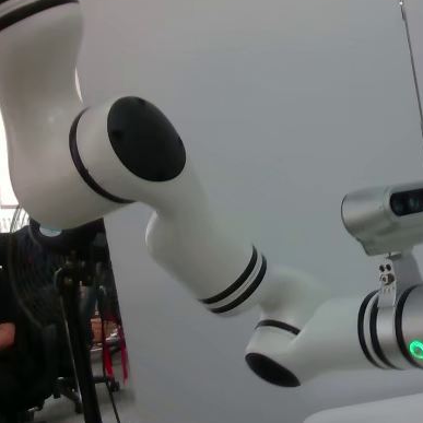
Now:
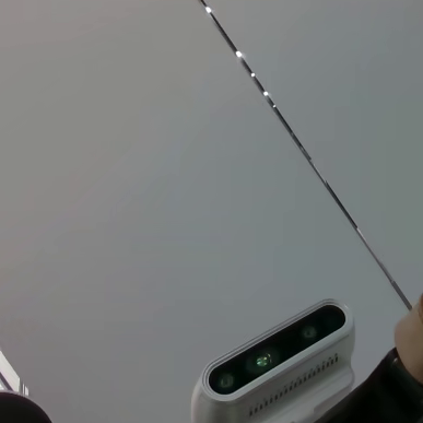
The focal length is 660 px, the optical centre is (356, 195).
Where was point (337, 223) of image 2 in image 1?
[414, 144]
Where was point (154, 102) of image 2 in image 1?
out of view
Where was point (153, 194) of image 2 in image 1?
[276, 51]
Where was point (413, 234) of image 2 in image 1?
out of view
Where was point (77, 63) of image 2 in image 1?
out of view
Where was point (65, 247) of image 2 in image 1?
[185, 62]
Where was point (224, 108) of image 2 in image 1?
[366, 7]
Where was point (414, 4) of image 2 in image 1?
out of view
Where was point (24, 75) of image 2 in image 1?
out of view
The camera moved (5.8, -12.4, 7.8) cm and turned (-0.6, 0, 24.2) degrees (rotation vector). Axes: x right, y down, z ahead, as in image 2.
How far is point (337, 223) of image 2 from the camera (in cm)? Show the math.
Match in image 1: (414, 144)
Lens distortion: small
Without the rotation = (414, 144) rotated by (0.6, 0, -24.2) degrees = (387, 118)
Parallax in y = 118 - 223 = -105 px
Pixels from centre = 118 - 195 = -77 px
Depth = (focal length × move down - pixels from centre × move ahead) / parallax = (660 × (-12.4) - (-77) × 7.8) / (-105) = (-8184 - (-600.6)) / (-105) = -7583.4 / (-105) = 72.2 cm
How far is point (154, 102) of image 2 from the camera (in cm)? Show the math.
Match in image 1: out of view, so can't triangulate
Depth by eye ≈ 70.3 cm
